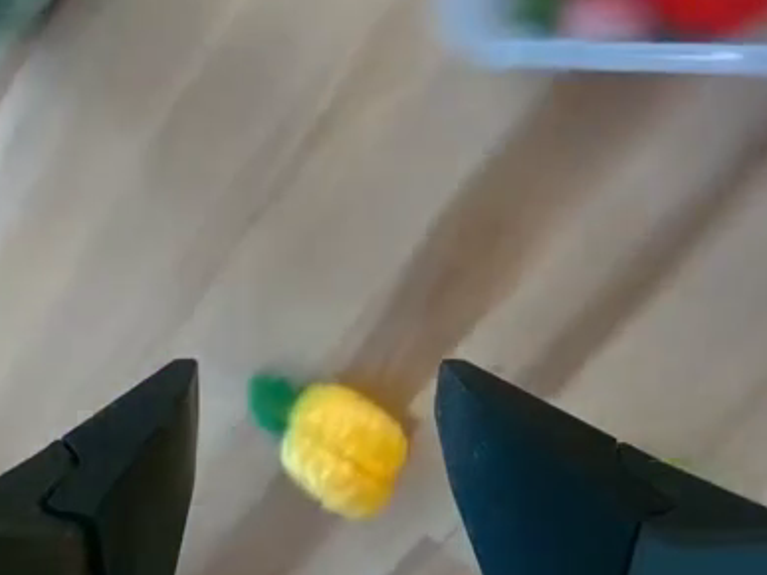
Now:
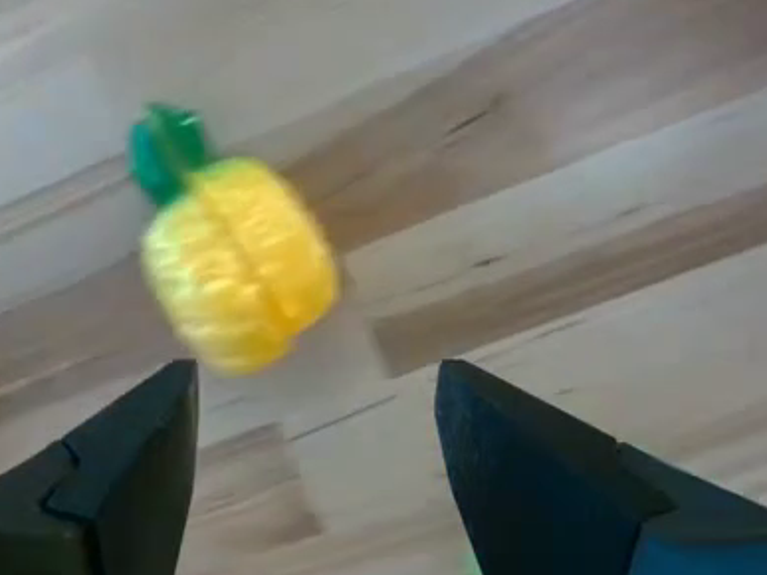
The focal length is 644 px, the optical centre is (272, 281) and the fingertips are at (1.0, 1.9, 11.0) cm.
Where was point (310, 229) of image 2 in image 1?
[366, 413]
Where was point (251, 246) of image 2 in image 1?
[335, 440]
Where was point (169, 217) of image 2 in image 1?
[285, 443]
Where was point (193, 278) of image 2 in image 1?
[313, 472]
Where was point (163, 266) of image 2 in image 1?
[295, 472]
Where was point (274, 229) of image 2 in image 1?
[343, 424]
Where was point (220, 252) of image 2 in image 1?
[320, 451]
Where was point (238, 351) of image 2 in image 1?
[359, 505]
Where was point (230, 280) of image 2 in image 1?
[332, 465]
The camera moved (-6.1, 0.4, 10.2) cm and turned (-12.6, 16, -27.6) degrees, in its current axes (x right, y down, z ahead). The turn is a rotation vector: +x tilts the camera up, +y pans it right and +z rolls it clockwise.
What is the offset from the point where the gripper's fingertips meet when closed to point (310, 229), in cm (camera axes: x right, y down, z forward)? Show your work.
Match in image 1: (366, 413)
Lens distortion: small
Without the rotation = (366, 413) rotated by (12.6, -16, 27.6) degrees = (153, 260)
Parallax in x = 153 − 310 = -157 px
Pixels from centre = 153 − 272 = -119 px
Depth = (focal length × move right − pixels from centre × move ahead) / parallax = (644 × (-6.1) − (-119) × 10.2) / (-157) = (-3928.4 − (-1213.8)) / (-157) = -2714.6 / (-157) = 17.3 cm
Right of the camera = (x − centre x) × depth / focal length = (310 − 272) × 17.3 / 644 = 1.0 cm
Down from the camera = (y − centre y) × depth / focal length = (229 − 281) × 17.3 / 644 = -1.4 cm
From the fingertips = (right, down, depth) − fingertips = (1.0, -1.4, 17.3) − (1.0, 1.9, 11.0) = (0.0, -3.3, 6.3) cm
Would closing now pinch that exact spot? no
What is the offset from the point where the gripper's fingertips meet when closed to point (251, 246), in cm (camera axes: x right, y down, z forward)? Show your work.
Match in image 1: (335, 440)
Lens distortion: small
Without the rotation = (335, 440) rotated by (12.6, -16, 27.6) degrees = (113, 270)
Parallax in x = 113 − 251 = -138 px
Pixels from centre = 113 − 272 = -159 px
Depth = (focal length × move right − pixels from centre × move ahead) / parallax = (644 × (-6.1) − (-159) × 10.2) / (-138) = (-3928.4 − (-1621.8)) / (-138) = -2306.6 / (-138) = 16.7 cm
Right of the camera = (x − centre x) × depth / focal length = (251 − 272) × 16.7 / 644 = -0.5 cm
Down from the camera = (y − centre y) × depth / focal length = (246 − 281) × 16.7 / 644 = -0.9 cm
From the fingertips = (right, down, depth) − fingertips = (-0.5, -0.9, 16.7) − (1.0, 1.9, 11.0) = (-1.5, -2.8, 5.7) cm
Would closing now pinch that exact spot? no
